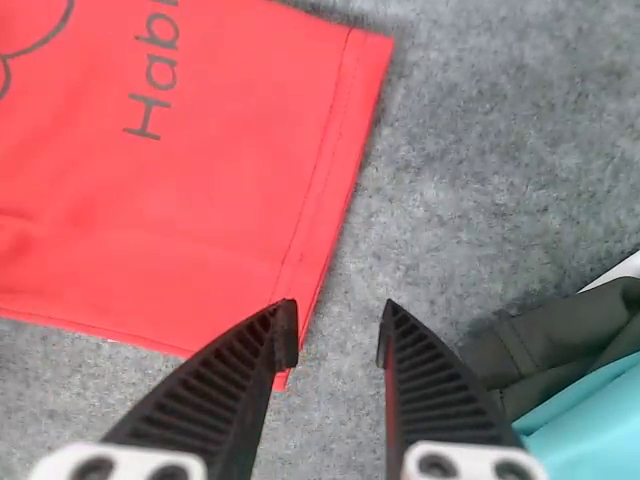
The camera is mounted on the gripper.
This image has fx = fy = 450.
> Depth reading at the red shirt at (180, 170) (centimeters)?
18.6 centimetres
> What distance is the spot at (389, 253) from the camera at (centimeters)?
20.6 centimetres
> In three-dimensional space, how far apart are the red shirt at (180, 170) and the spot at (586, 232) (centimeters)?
17.9 centimetres
